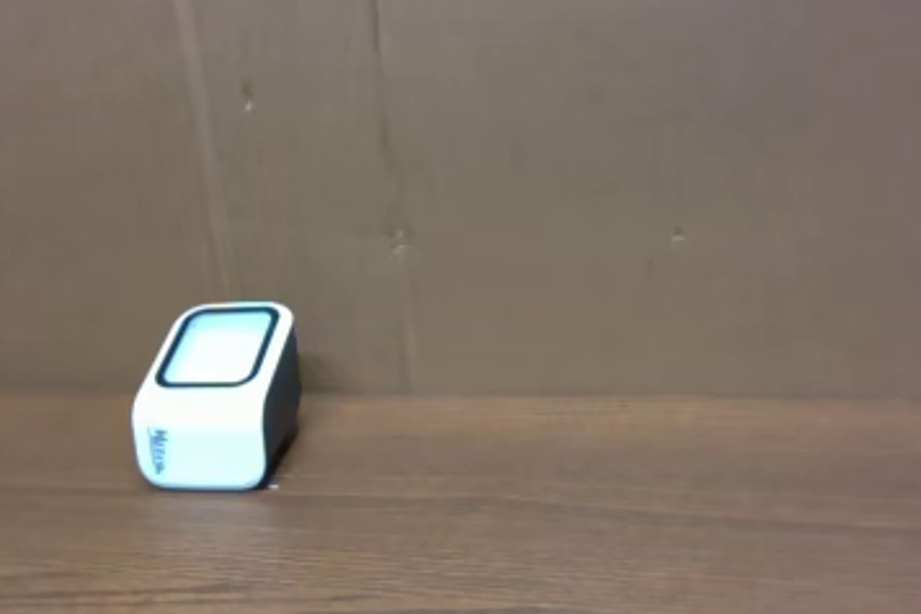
[request] Find the distance between the small white barcode scanner @ x=217, y=398 and the camera.
[A] 1.295 metres
[B] 0.522 metres
[C] 2.038 metres
[D] 0.822 metres
[reply] [B] 0.522 metres
[request] how wide the small white barcode scanner @ x=217, y=398 is?
[A] 0.109 metres
[B] 0.665 metres
[C] 0.199 metres
[D] 0.364 metres
[reply] [A] 0.109 metres
